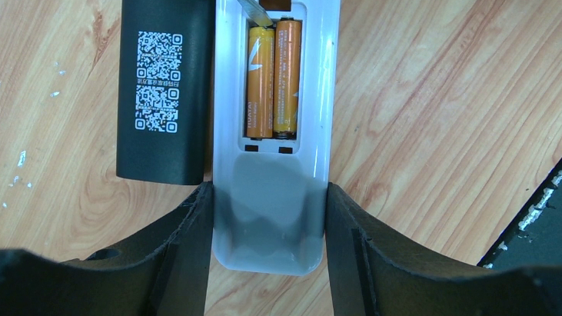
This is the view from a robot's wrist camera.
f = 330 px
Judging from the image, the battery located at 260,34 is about 4.1 cm long.
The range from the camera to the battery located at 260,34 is 12.4 cm.
